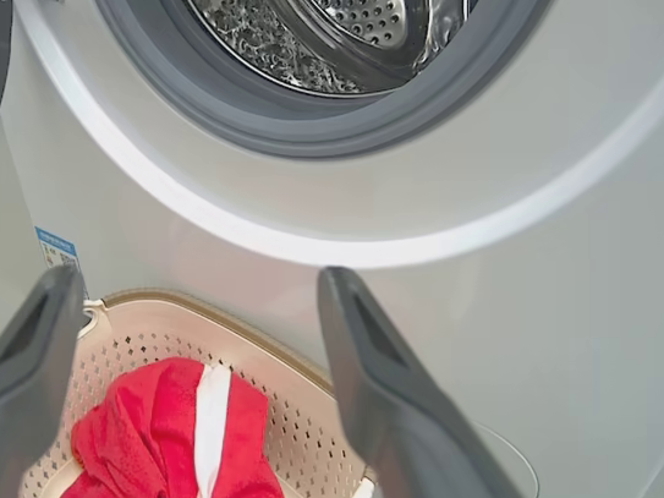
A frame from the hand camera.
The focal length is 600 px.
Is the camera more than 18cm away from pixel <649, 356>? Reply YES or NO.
YES

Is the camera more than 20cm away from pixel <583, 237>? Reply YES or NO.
YES

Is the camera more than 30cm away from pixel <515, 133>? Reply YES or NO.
YES

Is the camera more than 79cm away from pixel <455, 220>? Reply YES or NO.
NO

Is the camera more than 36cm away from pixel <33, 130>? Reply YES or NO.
YES

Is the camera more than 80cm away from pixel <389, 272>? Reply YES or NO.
NO

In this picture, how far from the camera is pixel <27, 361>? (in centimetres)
7.5

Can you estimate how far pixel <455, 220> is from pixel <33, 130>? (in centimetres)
37.5

